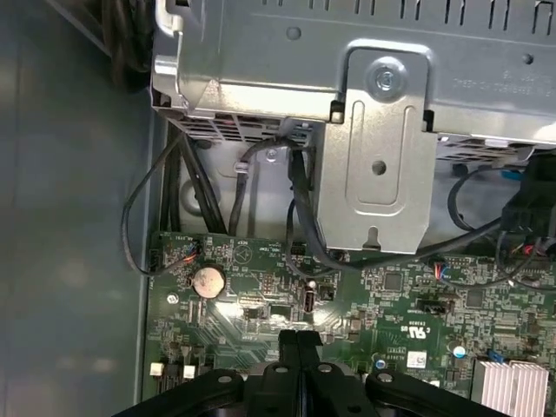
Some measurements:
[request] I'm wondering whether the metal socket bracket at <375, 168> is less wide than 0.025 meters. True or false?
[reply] False.
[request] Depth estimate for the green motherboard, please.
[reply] 0.237 meters.
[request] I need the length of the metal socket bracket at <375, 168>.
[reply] 0.082 meters.
